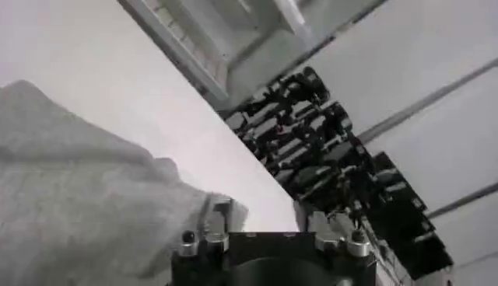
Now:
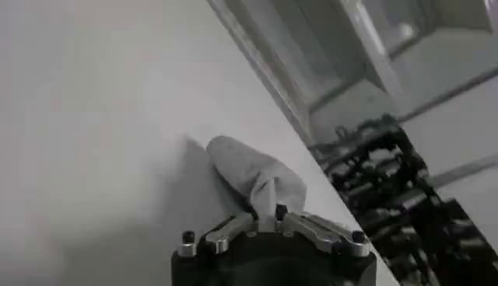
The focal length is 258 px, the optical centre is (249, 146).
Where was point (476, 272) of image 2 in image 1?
[400, 212]
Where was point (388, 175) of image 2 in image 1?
[315, 129]
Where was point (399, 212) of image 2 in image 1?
[330, 167]
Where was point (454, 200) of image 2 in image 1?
[382, 153]
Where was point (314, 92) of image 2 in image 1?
[232, 48]
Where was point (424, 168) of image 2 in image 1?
[346, 117]
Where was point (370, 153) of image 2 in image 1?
[293, 106]
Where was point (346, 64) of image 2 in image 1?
[260, 14]
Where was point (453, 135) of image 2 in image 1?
[375, 88]
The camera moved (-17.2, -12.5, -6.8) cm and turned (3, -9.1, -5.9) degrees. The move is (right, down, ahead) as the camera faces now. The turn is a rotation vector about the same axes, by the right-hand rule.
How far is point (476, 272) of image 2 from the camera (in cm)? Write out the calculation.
Same point in image 1: (400, 212)
Lens distortion: small
Corrected for the turn = (400, 212) rotated by (-3, 9.1, 5.9) degrees = (455, 255)
Shift in x = 455 − 476 = -21 px
Pixels from centre = 455 − 249 = 206 px
Depth = (focal length × move right − pixels from centre × move ahead) / shift = (258 × (-17.2) − 206 × (-6.8)) / (-21) = (-4437.6 − (-1400.8)) / (-21) = -3036.8 / (-21) = 144.6 cm
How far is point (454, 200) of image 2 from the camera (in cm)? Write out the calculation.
Same point in image 1: (382, 153)
Lens distortion: small
Corrected for the turn = (382, 153) rotated by (-3, 9.1, 5.9) degrees = (437, 185)
Shift in x = 437 − 454 = -17 px
Pixels from centre = 437 − 249 = 188 px
Depth = (focal length × move right − pixels from centre × move ahead) / shift = (258 × (-17.2) − 188 × (-6.8)) / (-17) = (-4437.6 − (-1278.4)) / (-17) = -3159.2 / (-17) = 185.8 cm
